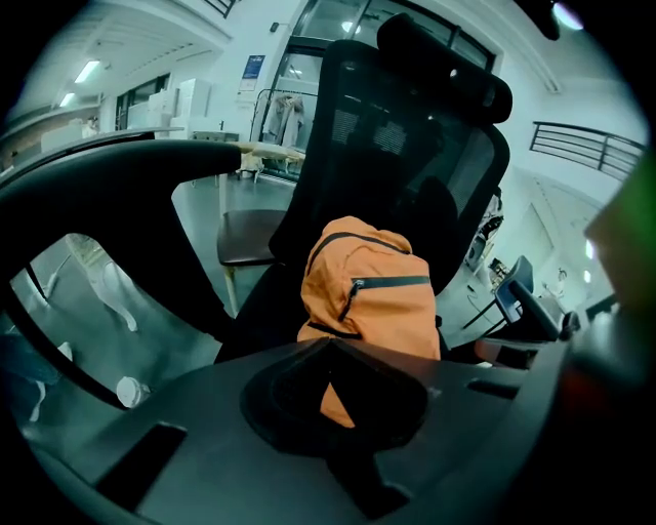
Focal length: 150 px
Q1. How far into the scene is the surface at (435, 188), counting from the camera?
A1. The camera is 26.8 centimetres from the surface at (435, 188).

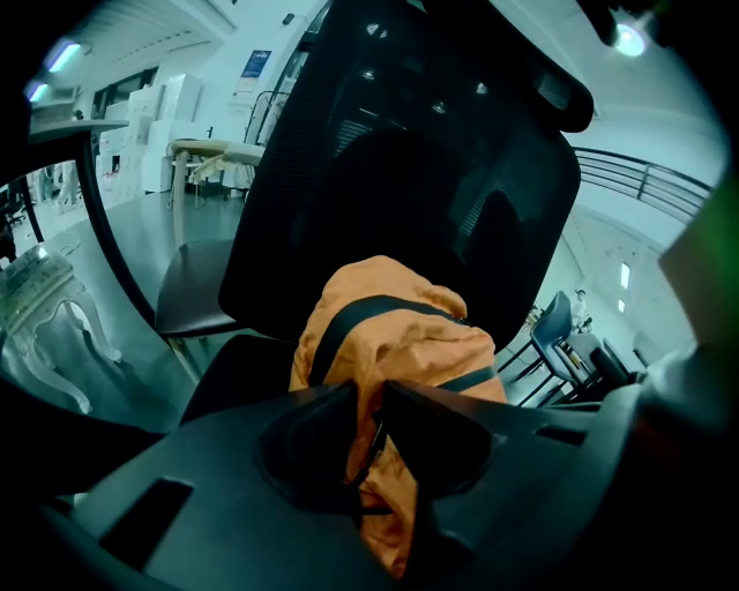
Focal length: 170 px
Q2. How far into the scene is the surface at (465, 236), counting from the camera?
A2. The camera is 18.5 centimetres from the surface at (465, 236).

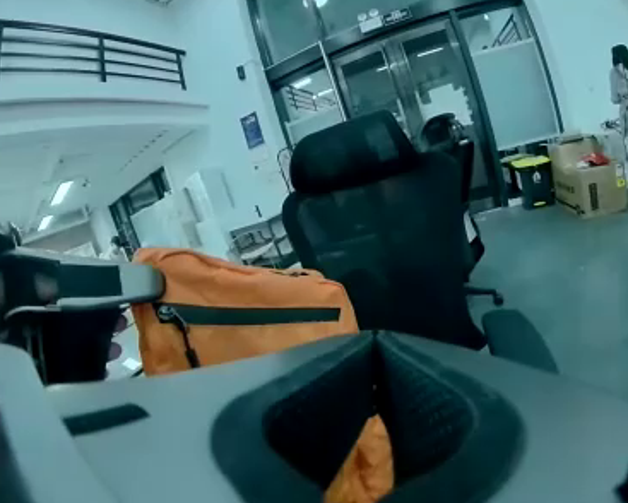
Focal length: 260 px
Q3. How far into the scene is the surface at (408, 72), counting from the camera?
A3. The camera is 250.0 centimetres from the surface at (408, 72).

